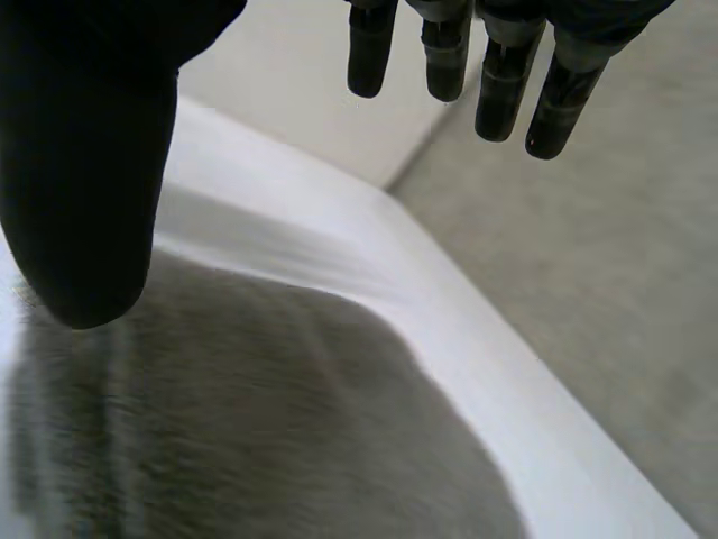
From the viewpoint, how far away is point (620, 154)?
64.5 centimetres

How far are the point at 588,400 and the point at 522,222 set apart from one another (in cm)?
29.1

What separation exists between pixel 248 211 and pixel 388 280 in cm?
17.4

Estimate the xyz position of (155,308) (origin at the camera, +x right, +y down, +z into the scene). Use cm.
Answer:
(-10.9, 2.3, 24.1)

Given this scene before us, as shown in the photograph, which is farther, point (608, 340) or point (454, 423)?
point (608, 340)

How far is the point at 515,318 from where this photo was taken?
704 mm

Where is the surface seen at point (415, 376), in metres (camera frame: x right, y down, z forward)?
(0.051, 0.092, 0.369)

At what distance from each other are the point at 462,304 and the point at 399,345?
254 millimetres

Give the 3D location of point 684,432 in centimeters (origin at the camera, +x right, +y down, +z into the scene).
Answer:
(39.7, 20.1, 52.6)

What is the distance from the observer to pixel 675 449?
529 mm

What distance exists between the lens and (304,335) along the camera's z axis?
313 millimetres

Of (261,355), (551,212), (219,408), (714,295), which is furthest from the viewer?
(551,212)

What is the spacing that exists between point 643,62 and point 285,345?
2.278 feet

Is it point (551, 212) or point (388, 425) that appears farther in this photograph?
point (551, 212)

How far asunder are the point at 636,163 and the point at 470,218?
27.1cm

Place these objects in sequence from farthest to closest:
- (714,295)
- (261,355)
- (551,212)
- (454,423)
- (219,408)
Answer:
(551,212)
(714,295)
(454,423)
(261,355)
(219,408)

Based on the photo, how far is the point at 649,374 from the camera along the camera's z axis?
0.56 meters

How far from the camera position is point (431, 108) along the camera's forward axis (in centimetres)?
79.8

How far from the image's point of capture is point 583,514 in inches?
14.12

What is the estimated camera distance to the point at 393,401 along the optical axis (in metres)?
0.32

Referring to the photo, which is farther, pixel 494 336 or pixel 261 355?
pixel 494 336

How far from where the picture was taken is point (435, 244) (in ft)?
2.56

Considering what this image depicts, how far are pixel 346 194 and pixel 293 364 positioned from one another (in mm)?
417
